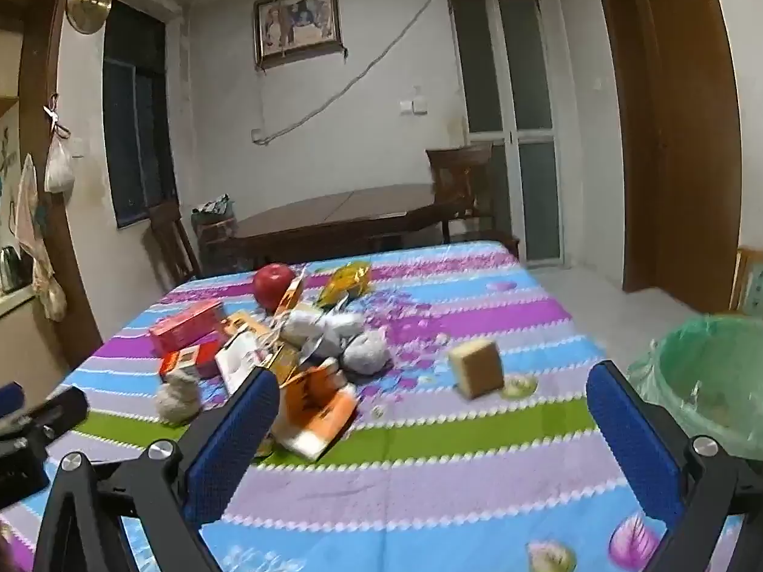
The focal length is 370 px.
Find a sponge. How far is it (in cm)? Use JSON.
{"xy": [477, 365], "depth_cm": 33.1}
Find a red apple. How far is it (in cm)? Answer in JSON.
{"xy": [274, 278], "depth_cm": 56.0}
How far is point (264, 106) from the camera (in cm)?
211.7
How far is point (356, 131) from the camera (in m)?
2.232
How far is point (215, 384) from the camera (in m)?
0.375
